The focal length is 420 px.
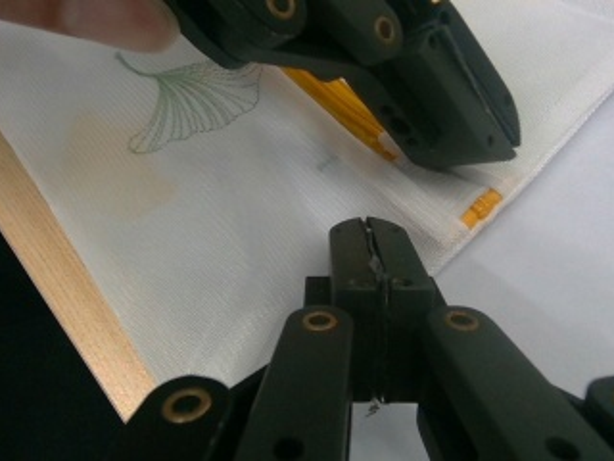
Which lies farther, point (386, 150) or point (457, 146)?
point (386, 150)

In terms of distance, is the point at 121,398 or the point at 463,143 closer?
the point at 463,143

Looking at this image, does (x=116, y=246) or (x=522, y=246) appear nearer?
(x=522, y=246)

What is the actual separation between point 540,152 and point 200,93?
0.107 m

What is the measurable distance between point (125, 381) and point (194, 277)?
34 millimetres

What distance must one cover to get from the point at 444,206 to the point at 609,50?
0.076m

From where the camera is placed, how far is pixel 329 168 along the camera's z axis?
0.123 m

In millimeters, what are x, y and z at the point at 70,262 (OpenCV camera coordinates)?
(-73, 10, 131)

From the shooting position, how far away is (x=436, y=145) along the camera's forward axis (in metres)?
0.093

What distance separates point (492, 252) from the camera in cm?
10.6

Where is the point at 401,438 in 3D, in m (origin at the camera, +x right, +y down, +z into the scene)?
(0.021, 0.045, 0.089)

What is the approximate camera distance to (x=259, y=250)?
118mm

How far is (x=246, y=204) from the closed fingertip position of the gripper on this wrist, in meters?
0.038

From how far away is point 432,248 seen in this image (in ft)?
0.332

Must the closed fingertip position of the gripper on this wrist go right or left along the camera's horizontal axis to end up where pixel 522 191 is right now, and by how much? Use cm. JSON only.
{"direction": "right", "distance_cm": 4.4}

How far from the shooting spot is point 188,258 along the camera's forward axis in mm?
121

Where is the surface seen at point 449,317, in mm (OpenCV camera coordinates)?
(21, 13, 59)

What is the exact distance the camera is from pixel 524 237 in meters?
0.106

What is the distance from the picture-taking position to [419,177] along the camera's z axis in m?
0.114

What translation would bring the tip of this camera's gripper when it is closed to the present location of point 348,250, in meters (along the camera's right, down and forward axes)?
(-0.007, -0.005, -0.030)

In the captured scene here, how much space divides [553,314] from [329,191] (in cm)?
6.7

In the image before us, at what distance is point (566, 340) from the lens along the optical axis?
9.6 cm

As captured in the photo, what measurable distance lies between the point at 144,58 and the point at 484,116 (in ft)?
0.396

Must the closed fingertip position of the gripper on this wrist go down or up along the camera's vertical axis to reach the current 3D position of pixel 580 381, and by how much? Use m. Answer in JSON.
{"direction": "down", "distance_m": 0.026}
